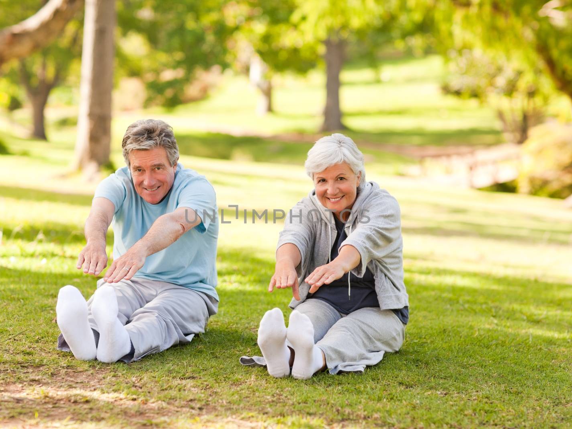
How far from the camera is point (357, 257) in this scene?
3754 mm

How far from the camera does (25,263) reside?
607 cm

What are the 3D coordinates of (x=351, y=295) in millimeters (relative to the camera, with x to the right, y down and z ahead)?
(398, 496, 4170)

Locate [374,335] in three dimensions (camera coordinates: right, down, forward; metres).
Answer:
(0.52, 0.70, 3.96)

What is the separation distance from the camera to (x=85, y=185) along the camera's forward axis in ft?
39.8

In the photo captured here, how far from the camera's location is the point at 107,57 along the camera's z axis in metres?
12.3

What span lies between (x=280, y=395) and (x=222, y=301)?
2.19m

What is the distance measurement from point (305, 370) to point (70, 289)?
126 cm

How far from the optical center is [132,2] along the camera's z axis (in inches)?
1126

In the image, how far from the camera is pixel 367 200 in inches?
160

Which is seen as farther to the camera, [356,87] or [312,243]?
[356,87]

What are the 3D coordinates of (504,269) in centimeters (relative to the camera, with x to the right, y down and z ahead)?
(259, 65, 812)

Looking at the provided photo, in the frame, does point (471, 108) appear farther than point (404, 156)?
Yes

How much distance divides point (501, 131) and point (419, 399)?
30.2m

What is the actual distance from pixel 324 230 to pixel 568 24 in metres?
13.5

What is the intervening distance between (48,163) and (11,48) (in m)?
3.48

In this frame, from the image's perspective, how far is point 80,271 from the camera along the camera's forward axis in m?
6.03

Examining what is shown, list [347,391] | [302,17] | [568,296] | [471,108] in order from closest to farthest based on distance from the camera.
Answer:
[347,391] → [568,296] → [302,17] → [471,108]

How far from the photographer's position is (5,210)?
8528mm

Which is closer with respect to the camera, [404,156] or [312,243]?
[312,243]

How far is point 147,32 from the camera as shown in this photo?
28170 millimetres

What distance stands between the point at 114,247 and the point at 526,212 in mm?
11956

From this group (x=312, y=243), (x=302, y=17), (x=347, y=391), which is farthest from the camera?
(x=302, y=17)
